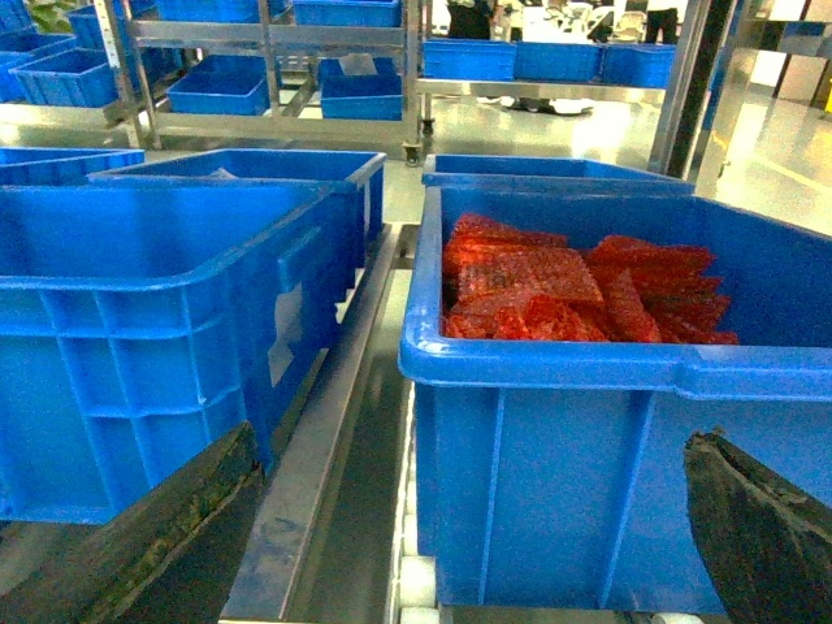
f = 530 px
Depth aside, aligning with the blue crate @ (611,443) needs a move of 7.5 centimeters to the right and 9.7 centimeters down.
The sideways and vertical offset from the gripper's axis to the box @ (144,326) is 15.5 centimeters to the left and 6.8 centimeters down.
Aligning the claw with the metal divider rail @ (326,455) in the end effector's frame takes 8.3 centimeters to the left and 20.7 centimeters down.
